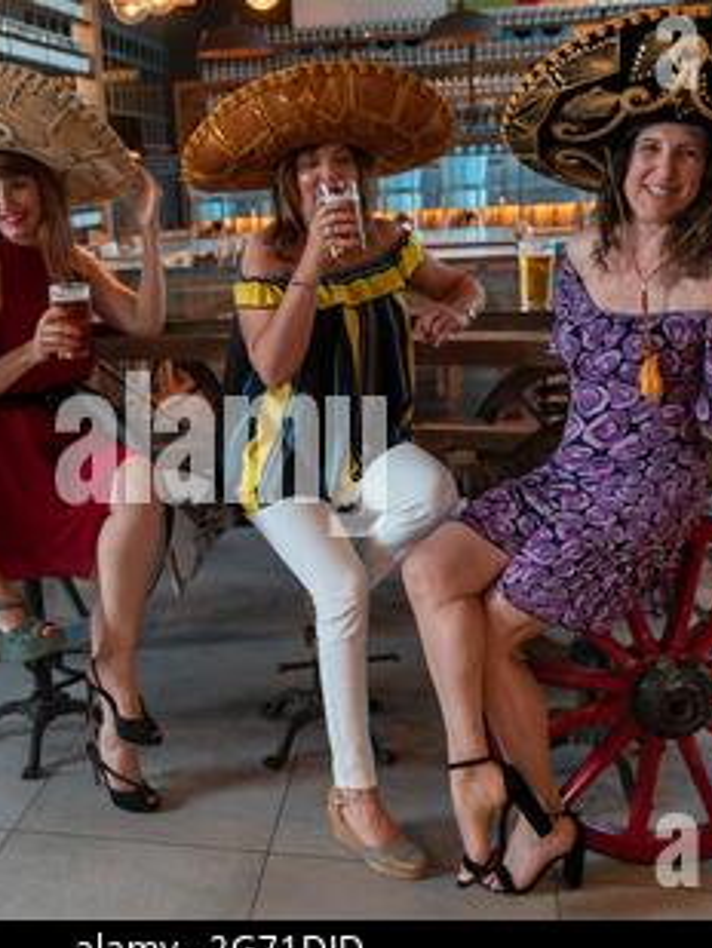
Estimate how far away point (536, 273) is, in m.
2.615
